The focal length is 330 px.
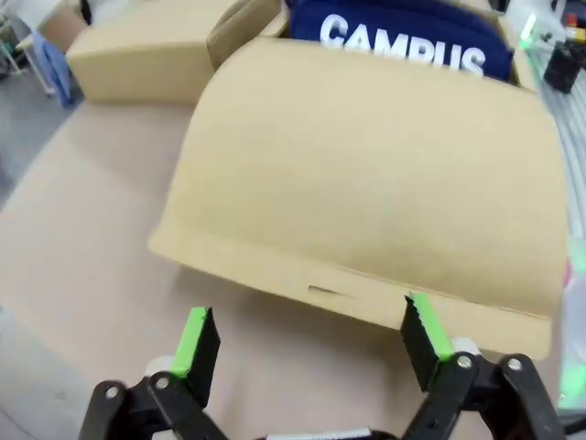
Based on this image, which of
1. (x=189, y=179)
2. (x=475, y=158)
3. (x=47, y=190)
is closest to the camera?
(x=475, y=158)

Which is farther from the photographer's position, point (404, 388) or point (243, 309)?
point (243, 309)

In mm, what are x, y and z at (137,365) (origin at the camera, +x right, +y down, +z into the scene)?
(-112, 101, 207)

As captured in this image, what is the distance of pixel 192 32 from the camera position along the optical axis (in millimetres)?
279

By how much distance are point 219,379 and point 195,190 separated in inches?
4.85

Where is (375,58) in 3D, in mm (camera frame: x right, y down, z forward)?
(63, -126, 225)

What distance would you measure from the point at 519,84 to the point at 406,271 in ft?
0.653

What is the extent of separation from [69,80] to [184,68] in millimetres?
2080

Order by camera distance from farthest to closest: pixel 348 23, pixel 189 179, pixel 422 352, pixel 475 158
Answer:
pixel 348 23 → pixel 189 179 → pixel 475 158 → pixel 422 352

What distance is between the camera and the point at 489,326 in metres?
0.144

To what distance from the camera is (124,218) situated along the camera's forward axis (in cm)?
27.6

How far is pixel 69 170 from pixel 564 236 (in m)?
0.456

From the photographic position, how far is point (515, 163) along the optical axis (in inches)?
6.21

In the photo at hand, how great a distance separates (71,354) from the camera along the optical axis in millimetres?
212

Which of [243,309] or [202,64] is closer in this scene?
[243,309]

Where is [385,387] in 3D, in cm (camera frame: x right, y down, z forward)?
(5.9, 10.3, 18.7)

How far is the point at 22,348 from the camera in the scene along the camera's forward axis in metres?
0.217

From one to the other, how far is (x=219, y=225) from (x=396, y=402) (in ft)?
0.505

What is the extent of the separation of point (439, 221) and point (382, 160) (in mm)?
46

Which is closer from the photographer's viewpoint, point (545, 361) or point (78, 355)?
point (545, 361)

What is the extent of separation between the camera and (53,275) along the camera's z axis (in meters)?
0.252

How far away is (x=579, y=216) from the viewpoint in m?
0.371

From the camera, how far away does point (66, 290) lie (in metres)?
0.243
